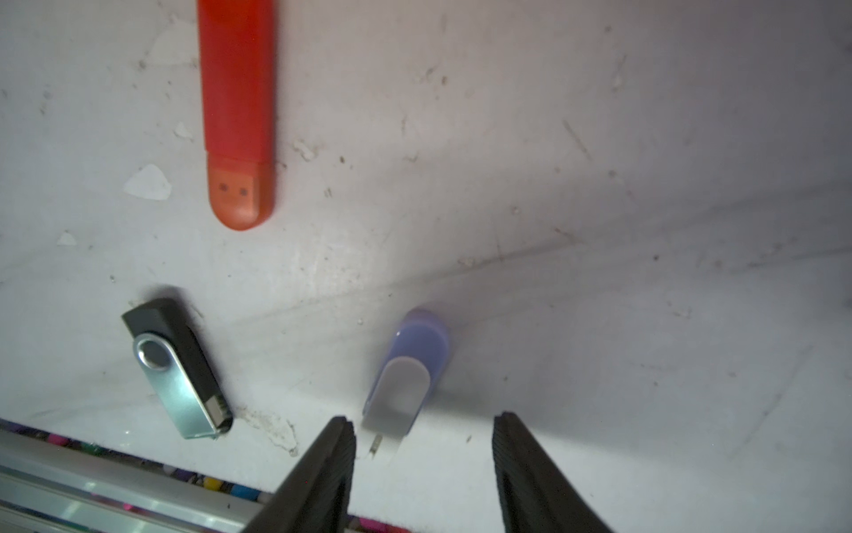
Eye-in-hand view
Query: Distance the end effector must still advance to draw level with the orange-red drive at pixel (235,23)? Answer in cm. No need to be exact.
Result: around 3 cm
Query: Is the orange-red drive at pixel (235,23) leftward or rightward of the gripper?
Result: left
